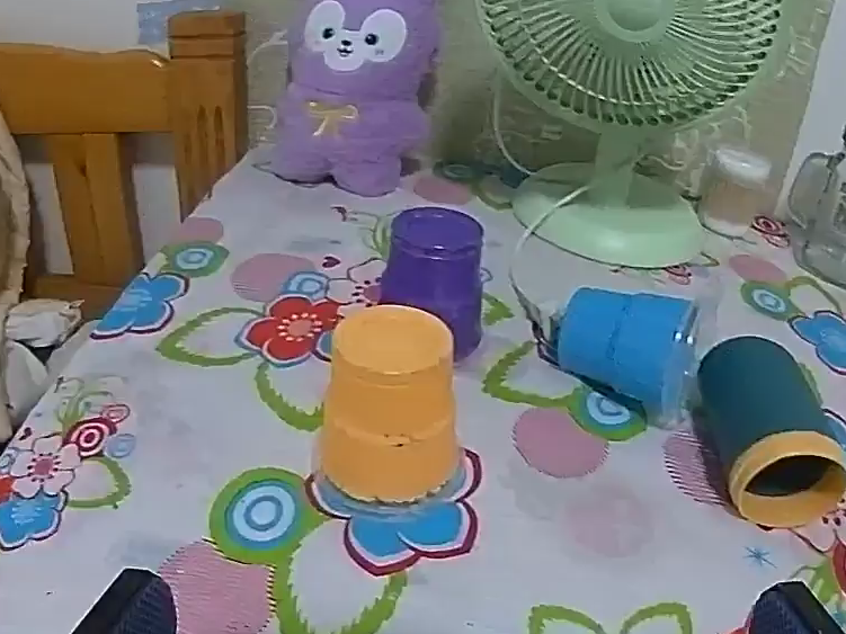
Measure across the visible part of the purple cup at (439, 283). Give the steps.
True span ≈ 5.8 cm
Edges: (380, 281), (481, 285)
Span in the image = √((481 − 380)² + (285 − 281)²) = 101 px
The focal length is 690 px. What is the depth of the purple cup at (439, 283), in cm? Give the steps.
Distance = focal length × true span / span in the image = 690 × 5.8 / 101 = 39.6 cm
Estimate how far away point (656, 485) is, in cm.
35.5
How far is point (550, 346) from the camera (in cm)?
44.3
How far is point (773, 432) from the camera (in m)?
0.318
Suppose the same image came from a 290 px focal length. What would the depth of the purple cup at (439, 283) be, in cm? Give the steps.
Distance = focal length × true span / span in the image = 290 × 5.8 / 101 = 16.7 cm
